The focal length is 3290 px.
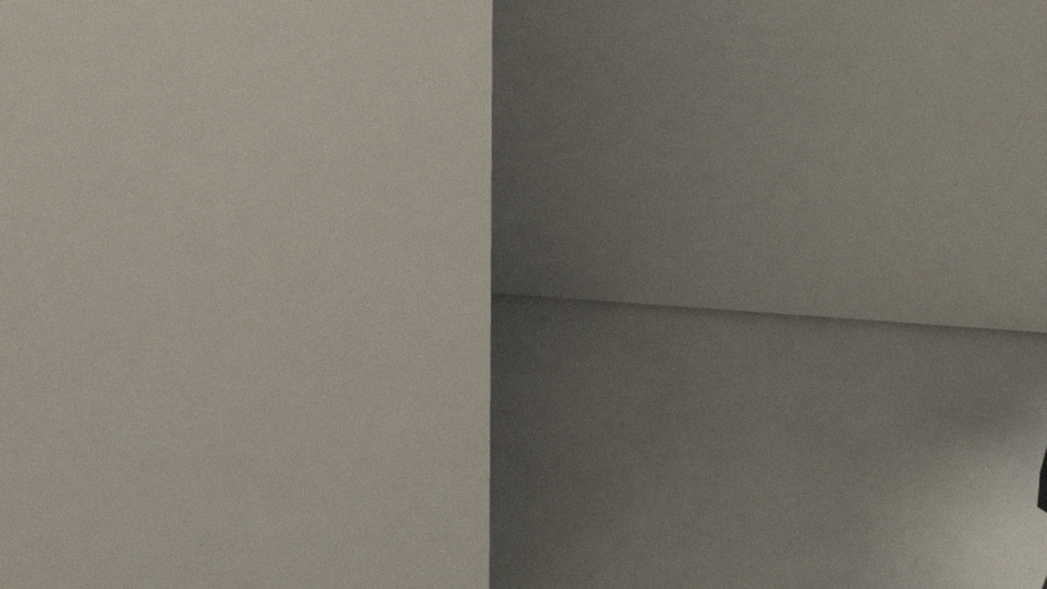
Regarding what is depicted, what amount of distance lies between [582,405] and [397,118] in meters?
0.517

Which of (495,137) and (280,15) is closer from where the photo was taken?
(280,15)

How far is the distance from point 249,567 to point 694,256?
41.2 centimetres

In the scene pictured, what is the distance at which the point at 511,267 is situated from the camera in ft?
5.499

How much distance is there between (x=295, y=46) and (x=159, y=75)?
0.159 feet

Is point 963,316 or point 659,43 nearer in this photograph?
point 659,43

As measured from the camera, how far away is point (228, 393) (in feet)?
4.079

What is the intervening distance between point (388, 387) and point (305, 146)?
13.0cm

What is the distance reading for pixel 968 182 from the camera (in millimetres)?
1605

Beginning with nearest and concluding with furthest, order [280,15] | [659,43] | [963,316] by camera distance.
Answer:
[280,15] → [659,43] → [963,316]

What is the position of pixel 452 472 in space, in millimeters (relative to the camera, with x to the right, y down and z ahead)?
(-28, 69, 1283)

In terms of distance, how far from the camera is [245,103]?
1.136 metres

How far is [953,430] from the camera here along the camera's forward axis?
64.33 inches

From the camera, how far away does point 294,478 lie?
128.1cm

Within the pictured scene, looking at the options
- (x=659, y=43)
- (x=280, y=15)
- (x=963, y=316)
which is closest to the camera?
(x=280, y=15)

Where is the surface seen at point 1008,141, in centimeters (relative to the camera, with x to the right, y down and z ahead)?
(23.3, -7.3, 158.3)

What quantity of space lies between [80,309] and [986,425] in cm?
58.5

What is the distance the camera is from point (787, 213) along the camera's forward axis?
1631mm

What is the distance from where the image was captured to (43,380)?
1234 mm

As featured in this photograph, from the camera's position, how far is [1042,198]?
5.275ft

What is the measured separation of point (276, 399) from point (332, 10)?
19.7cm

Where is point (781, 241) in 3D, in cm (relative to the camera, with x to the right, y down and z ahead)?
(12.9, -2.6, 164.6)
